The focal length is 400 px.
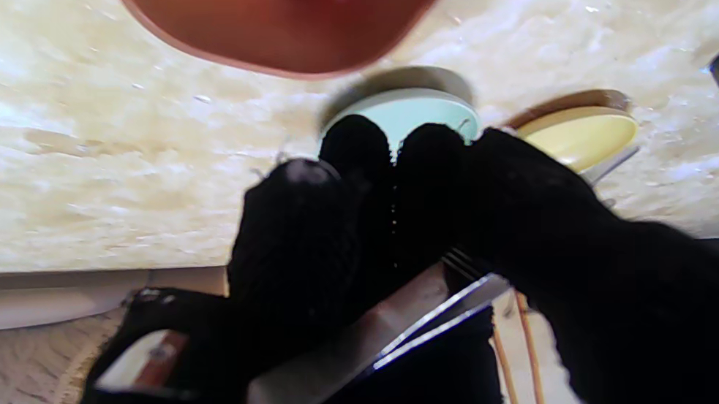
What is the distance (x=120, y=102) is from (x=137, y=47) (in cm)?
4.5

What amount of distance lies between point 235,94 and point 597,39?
0.19 m

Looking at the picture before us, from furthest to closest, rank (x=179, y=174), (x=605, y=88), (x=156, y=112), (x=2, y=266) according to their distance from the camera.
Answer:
1. (x=2, y=266)
2. (x=179, y=174)
3. (x=605, y=88)
4. (x=156, y=112)

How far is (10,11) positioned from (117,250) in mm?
318

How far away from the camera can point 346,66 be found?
15.2 centimetres

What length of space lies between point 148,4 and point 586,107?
0.818 ft

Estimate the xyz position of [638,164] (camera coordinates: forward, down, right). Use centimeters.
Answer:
(38.6, -3.6, 27.0)

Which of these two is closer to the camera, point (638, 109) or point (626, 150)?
point (638, 109)

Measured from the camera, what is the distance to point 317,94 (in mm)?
225

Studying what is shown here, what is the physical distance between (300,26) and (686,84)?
262 millimetres

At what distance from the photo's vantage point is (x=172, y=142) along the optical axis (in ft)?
0.82

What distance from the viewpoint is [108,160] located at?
258 mm

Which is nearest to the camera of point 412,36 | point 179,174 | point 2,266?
point 412,36

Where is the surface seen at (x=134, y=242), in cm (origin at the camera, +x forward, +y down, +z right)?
(40.8, 4.2, -23.1)

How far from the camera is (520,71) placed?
22.8 centimetres

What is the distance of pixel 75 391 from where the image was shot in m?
0.39

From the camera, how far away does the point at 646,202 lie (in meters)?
0.51

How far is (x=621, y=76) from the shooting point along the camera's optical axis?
244 mm

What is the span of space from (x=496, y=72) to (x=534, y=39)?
2.7cm

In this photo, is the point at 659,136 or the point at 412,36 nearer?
the point at 412,36

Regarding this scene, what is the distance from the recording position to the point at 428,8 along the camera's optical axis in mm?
133

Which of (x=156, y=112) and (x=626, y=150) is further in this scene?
(x=626, y=150)

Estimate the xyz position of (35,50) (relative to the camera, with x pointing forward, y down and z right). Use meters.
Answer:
(0.171, -0.065, -0.139)
